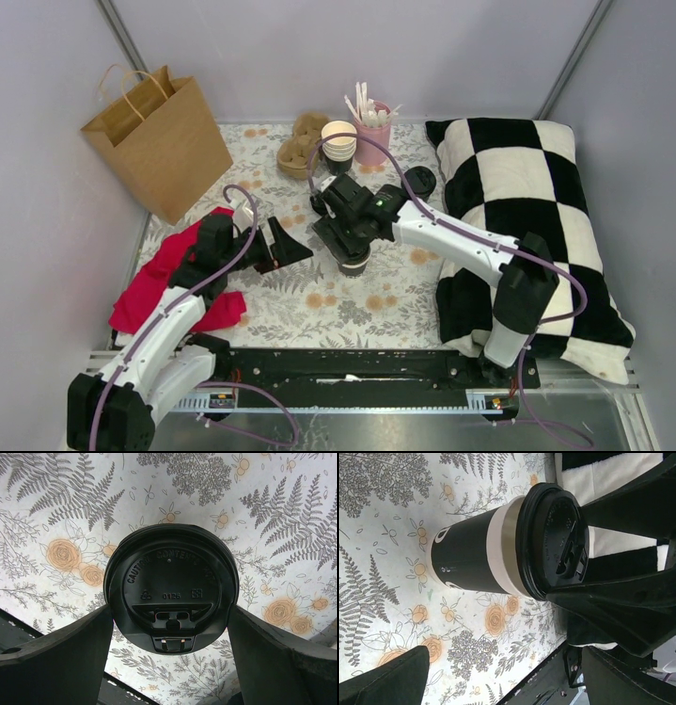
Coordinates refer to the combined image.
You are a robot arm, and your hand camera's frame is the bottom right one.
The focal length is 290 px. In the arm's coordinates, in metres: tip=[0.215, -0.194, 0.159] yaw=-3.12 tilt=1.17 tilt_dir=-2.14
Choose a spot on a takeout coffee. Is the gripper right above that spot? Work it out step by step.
Takeout coffee: pixel (473, 557)
Going straight down, the gripper lands at: (366, 633)
Offset right in the picture ~ 0.052 m
Offset up in the picture ~ 0.065 m
Picture right, in the arm's axes = (cos(yaw), sin(yaw)) = (cos(-3.12), sin(-3.12)) = (-1.000, -0.022)
Picture up, in the arm's axes = (-sin(yaw), cos(yaw)) = (0.022, -1.000)
Move = offset right * picture right + offset up * picture up = 0.052 * (-1.000, -0.022) + 0.065 * (0.022, -1.000) = (-0.051, -0.066) m
Goal = tip + move = (0.215, -0.194) + (-0.051, -0.066) = (0.164, -0.260) m
Length of the move = sqrt((-0.051)**2 + (-0.066)**2) = 0.083 m
Lined up (within 0.02 m)? 0.083 >= 0.02, so no
